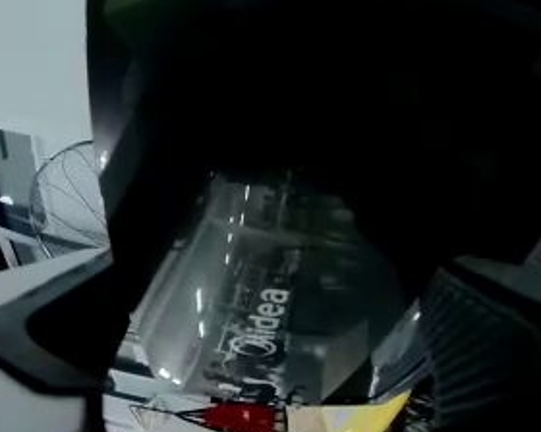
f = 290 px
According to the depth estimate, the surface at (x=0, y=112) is 79.9 cm from the camera.
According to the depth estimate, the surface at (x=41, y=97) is 74.5 cm from the camera.
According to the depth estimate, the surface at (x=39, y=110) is 77.8 cm from the camera.
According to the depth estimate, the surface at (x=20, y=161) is 128.3 cm from the camera.
